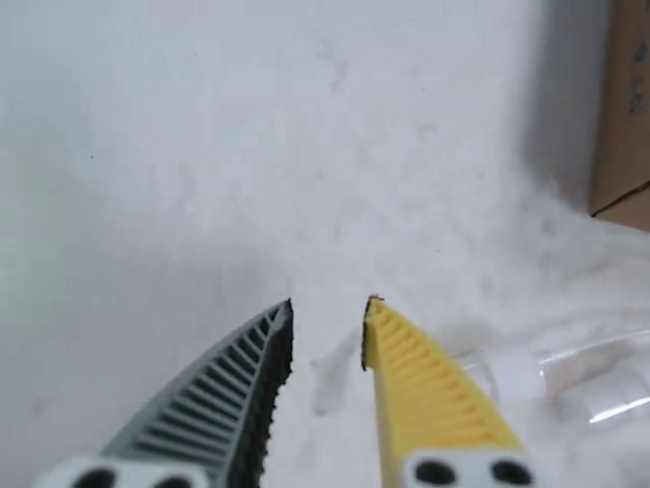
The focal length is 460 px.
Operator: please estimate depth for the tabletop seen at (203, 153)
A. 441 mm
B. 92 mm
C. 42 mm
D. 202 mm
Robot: D
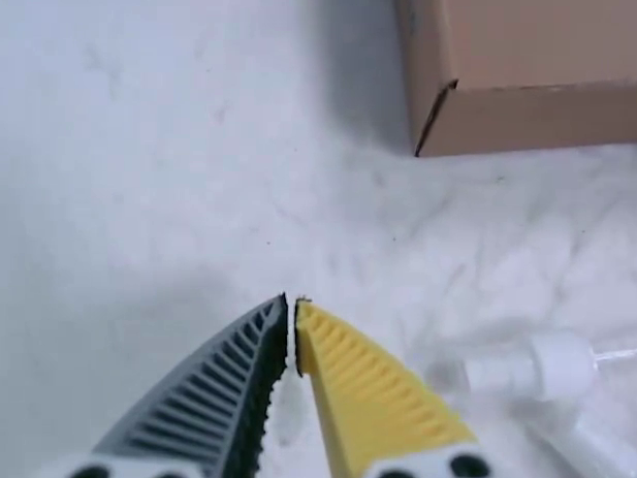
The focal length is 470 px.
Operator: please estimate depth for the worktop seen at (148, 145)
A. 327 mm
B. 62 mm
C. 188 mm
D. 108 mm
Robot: C
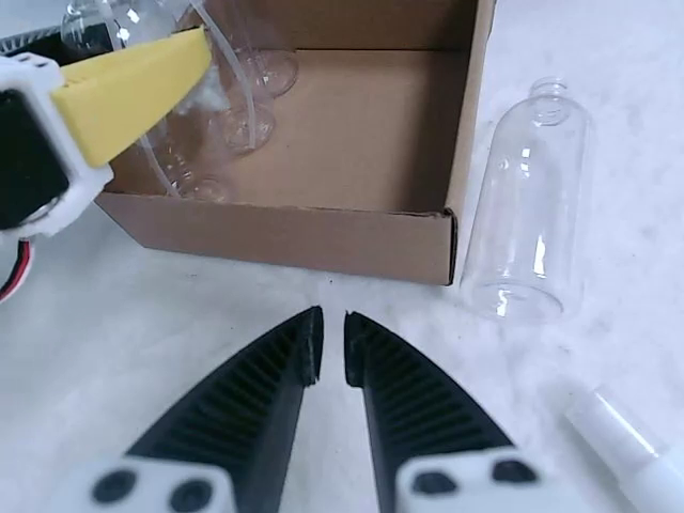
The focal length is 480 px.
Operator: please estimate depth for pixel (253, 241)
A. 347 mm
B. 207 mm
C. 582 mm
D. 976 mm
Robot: B
